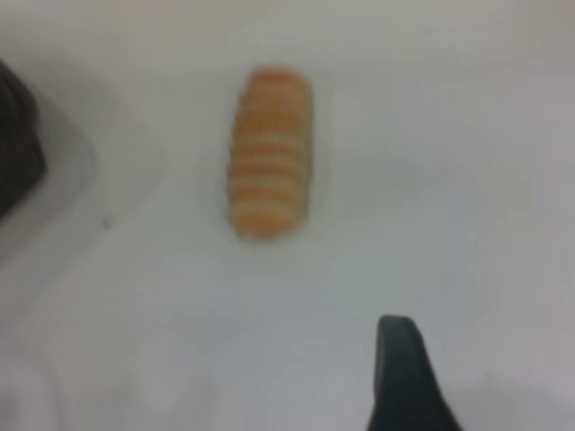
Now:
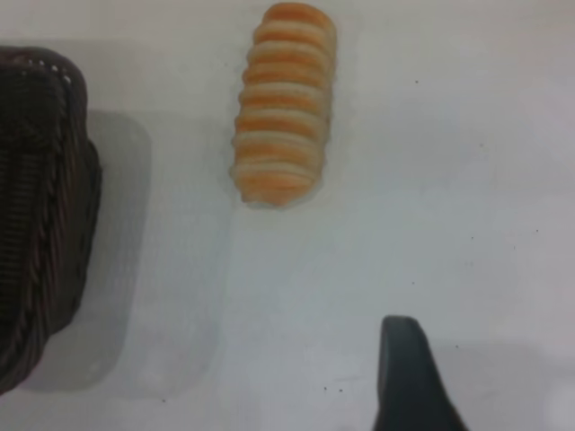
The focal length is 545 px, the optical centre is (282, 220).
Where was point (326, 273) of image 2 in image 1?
[316, 298]
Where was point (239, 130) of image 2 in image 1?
[231, 177]
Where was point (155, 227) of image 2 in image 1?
[162, 268]
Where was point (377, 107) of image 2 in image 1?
[351, 151]
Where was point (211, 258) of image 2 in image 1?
[213, 292]
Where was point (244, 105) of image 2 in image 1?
[234, 155]
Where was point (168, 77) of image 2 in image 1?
[167, 137]
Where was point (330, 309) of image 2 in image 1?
[322, 330]
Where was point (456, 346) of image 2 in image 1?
[436, 354]
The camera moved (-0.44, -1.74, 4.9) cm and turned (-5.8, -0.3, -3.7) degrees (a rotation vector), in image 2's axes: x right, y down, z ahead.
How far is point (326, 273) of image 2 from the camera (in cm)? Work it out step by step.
Match in image 1: (316, 298)
Lens distortion: small
With the camera's turn undone = (316, 298) rotated by (5.8, 0.3, 3.7) degrees = (315, 244)
Shift in y = 244 − 273 = -29 px
Pixels from centre = 244 − 220 = 24 px
Depth = (focal length × move down − pixels from centre × move ahead) / shift = (545 × (-1.74) − 24 × 4.9) / (-29) = (-948.3 − 117.6) / (-29) = -1065.9 / (-29) = 36.8 cm
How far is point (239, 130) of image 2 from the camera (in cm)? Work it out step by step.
Match in image 1: (231, 177)
Lens distortion: small
With the camera's turn undone = (231, 177) rotated by (5.8, 0.3, 3.7) degrees = (238, 118)
Shift in y = 118 − 130 = -12 px
Pixels from centre = 118 − 220 = -102 px
Depth = (focal length × move down − pixels from centre × move ahead) / shift = (545 × (-1.74) − (-102) × 4.9) / (-12) = (-948.3 − (-499.8)) / (-12) = -448.5 / (-12) = 37.4 cm
